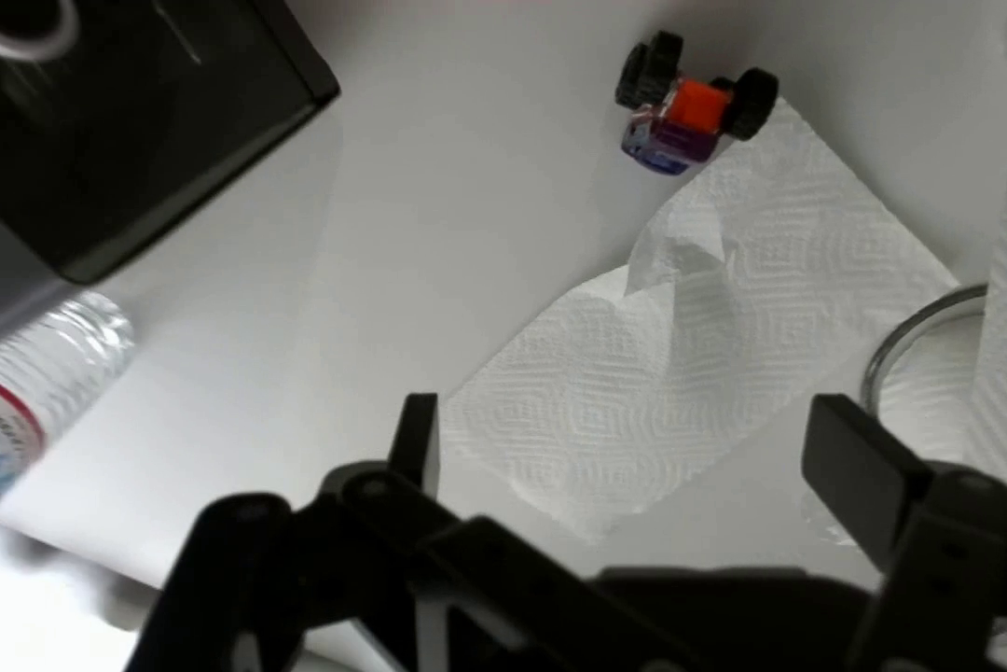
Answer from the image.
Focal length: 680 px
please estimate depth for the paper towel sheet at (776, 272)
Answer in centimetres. 38.0 centimetres
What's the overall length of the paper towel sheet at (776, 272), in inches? 11.1 inches
